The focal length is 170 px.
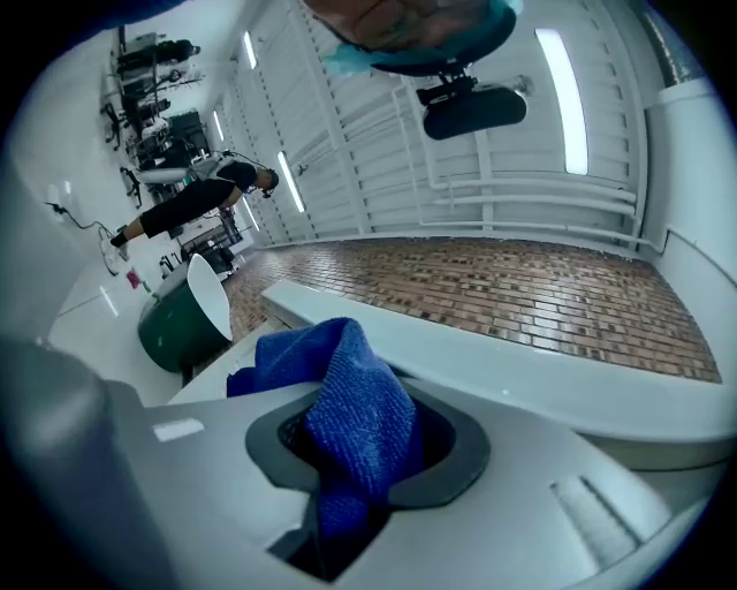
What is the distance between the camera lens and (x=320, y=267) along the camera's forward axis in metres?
1.89

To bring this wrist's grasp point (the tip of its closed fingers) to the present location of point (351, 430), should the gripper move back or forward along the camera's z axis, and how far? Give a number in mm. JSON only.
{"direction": "back", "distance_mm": 51}

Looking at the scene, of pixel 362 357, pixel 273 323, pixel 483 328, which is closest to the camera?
pixel 362 357

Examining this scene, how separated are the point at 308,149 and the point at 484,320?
3.39 m

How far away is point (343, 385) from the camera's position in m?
0.07

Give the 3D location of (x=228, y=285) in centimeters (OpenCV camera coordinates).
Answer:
(-264.3, -16.7, 272.3)

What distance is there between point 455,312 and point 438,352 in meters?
0.79

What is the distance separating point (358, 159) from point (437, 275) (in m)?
2.10

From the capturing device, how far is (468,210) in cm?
159.0

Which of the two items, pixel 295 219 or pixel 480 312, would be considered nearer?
pixel 480 312

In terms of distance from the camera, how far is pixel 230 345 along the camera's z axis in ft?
3.54

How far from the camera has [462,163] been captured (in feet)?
4.52

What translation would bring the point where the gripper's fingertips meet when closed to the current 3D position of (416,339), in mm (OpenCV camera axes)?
(39, -21, 11)

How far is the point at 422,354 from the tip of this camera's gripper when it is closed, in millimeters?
43

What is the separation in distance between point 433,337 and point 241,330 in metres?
1.60

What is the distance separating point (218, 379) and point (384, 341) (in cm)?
24.7

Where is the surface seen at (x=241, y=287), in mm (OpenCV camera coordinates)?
(-1949, -101, 2279)

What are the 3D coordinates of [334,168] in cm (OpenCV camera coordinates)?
(-55.8, -195.6, 234.5)

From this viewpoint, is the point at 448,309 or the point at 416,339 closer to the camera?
the point at 416,339

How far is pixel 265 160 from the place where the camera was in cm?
305.9

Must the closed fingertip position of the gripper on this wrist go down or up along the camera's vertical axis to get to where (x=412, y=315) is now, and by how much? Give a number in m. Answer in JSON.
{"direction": "down", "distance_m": 0.055}

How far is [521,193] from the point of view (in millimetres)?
1177

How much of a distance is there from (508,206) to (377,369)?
2.05 m

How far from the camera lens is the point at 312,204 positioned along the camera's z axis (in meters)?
3.06

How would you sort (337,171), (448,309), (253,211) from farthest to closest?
(253,211)
(337,171)
(448,309)

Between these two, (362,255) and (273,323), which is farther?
(362,255)

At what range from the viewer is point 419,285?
1.08 m
